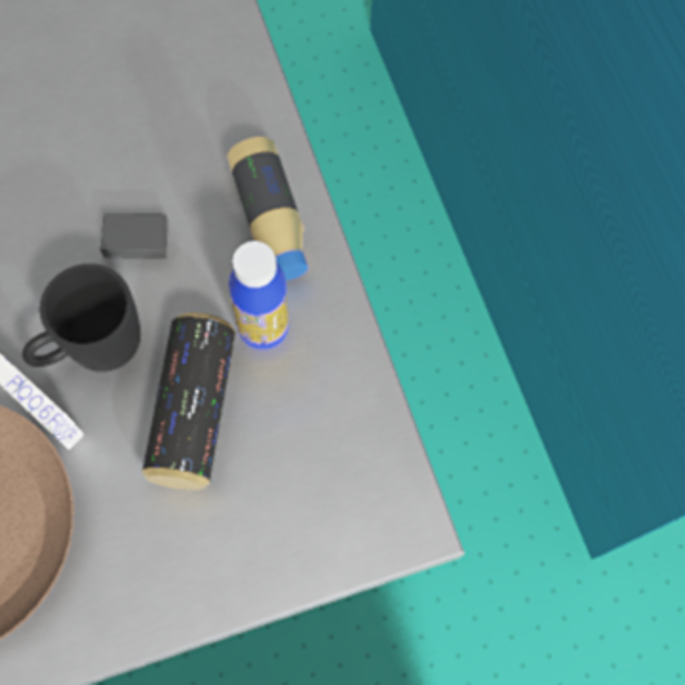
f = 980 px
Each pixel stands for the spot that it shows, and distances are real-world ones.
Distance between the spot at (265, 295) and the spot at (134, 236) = 17.2 centimetres
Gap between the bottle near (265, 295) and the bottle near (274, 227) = 1.5 centimetres
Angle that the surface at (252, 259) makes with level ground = 0°
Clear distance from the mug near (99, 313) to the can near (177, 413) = 2.5 centimetres
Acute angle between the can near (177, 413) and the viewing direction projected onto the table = 3°
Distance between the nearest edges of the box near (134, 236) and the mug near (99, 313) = 3.9 centimetres
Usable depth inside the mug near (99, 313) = 6.9 centimetres
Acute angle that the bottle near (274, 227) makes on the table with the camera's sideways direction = 72°
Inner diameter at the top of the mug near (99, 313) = 6.4 centimetres
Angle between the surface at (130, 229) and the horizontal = 0°
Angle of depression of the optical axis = 70°
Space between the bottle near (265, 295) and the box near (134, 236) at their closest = 8.3 centimetres
